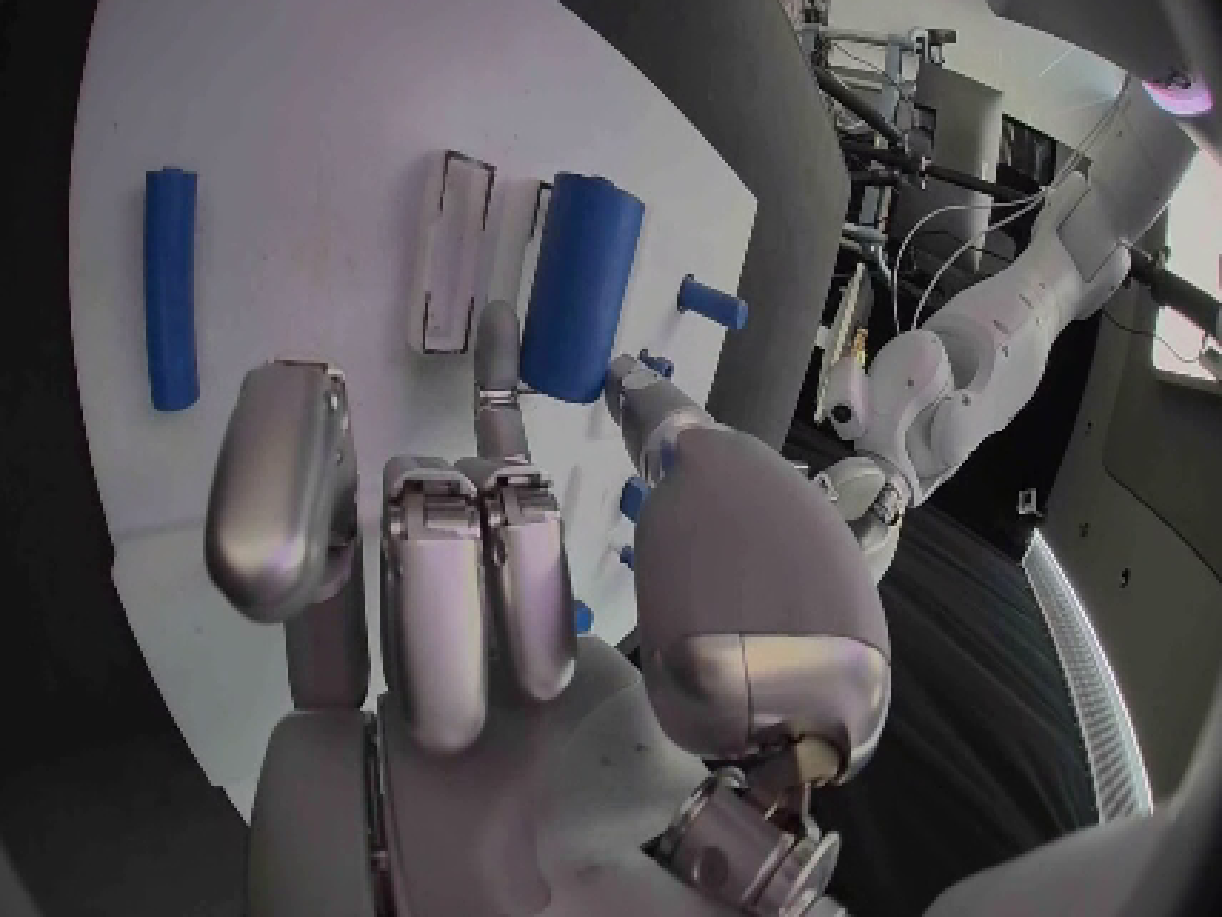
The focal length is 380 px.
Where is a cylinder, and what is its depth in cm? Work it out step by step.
Position in the image: (581, 287)
Edge pixels: (534, 279), (623, 298)
Size in the image = √((623 - 534)² + (298 - 279)²) = 91 px
True size ≈ 2.9 cm
Depth = focal length · true size / size in the image = 380 · 2.9 / 91 = 12.1 cm
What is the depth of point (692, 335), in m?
0.267
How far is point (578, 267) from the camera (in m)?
0.114
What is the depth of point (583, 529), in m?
0.249
